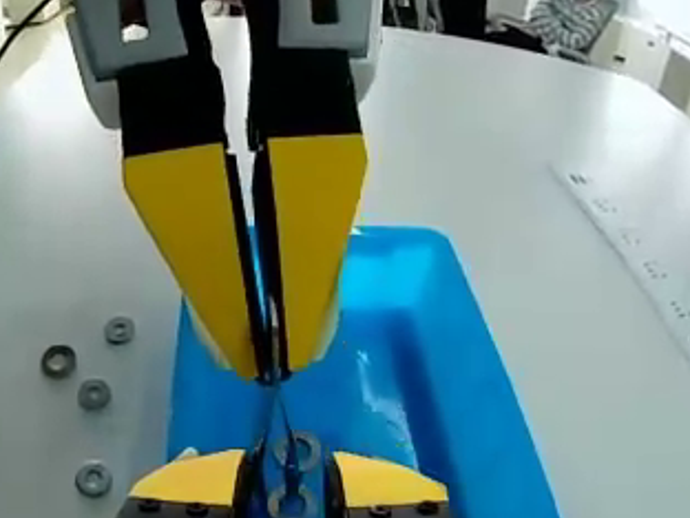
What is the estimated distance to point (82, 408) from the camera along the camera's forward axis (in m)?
0.18

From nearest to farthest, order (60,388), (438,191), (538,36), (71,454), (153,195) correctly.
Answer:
1. (153,195)
2. (71,454)
3. (60,388)
4. (438,191)
5. (538,36)

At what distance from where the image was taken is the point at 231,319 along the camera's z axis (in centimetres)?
8.6

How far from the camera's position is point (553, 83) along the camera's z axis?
2.198ft

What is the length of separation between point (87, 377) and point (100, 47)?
162mm

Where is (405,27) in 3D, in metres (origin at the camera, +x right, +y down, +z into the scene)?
(0.336, -1.176, 2.177)

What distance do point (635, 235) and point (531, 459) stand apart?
0.31 m

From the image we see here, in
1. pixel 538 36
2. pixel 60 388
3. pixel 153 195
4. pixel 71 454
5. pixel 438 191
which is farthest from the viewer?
pixel 538 36

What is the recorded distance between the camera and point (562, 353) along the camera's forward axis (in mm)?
250

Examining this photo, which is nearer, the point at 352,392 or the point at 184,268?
the point at 184,268

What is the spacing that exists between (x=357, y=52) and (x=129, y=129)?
2.11 inches

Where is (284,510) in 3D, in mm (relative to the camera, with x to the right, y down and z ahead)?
(-21, 97, 161)

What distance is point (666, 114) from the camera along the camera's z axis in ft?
2.38

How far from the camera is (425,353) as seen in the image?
22.5 cm

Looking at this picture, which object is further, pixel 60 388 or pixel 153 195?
pixel 60 388

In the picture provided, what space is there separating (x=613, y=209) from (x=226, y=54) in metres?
0.48

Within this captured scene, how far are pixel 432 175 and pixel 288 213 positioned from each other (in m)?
0.30

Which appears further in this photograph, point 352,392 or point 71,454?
point 352,392

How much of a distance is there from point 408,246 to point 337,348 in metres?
0.06

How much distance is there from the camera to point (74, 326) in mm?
210

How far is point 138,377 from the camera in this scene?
0.20 meters

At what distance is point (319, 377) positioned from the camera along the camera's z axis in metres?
0.21

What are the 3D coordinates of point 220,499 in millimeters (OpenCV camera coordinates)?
(-24, 48, 83)
